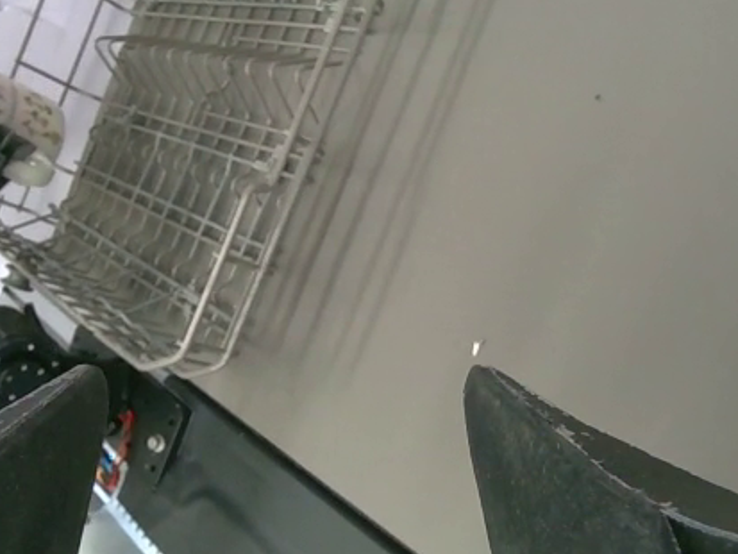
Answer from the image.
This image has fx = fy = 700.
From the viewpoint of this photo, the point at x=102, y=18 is 30.2 inches away.
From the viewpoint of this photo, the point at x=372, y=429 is 16.9 inches away.
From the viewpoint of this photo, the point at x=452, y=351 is 16.1 inches away.
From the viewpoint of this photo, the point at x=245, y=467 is 19.1 inches away.
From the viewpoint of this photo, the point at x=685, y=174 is 13.9 inches away.
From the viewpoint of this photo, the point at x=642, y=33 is 15.1 inches away.
